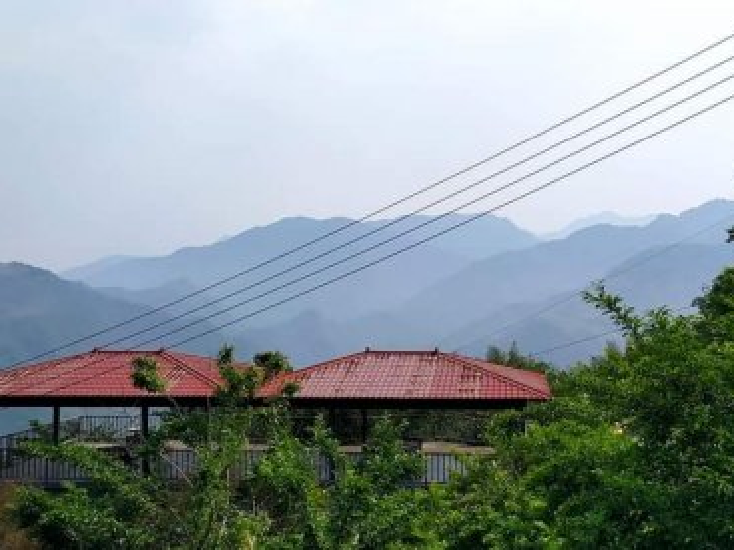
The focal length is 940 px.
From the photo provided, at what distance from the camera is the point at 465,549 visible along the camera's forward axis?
29.2 ft

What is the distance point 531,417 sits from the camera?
13357mm

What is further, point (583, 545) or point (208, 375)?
point (208, 375)

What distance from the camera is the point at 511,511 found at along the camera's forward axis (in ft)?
27.8

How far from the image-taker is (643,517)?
6943 mm

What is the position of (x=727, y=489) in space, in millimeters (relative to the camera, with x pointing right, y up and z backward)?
(2401, -1432, -6136)

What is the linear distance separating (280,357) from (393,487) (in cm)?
220

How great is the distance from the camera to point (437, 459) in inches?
726

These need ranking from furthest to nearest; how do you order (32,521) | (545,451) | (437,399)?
(437,399) > (32,521) > (545,451)

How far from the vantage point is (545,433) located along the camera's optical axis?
8.95 meters

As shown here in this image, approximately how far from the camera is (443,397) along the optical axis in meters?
19.8

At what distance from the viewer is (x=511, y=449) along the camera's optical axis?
33.6 ft

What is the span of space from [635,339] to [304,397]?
1351 centimetres

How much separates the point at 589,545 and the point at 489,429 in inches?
208

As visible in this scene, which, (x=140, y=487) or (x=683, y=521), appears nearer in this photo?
(x=683, y=521)

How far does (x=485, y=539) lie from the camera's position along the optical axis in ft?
25.8

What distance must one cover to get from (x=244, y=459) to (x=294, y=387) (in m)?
1.14

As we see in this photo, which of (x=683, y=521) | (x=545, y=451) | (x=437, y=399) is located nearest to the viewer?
(x=683, y=521)

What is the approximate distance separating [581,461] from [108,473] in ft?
15.8

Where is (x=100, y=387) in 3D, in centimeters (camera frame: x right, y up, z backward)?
(-583, -248, -2118)

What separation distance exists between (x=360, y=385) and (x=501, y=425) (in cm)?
896

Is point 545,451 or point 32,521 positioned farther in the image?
point 32,521

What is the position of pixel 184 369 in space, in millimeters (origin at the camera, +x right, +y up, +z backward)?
(-4183, -2183, -22063)
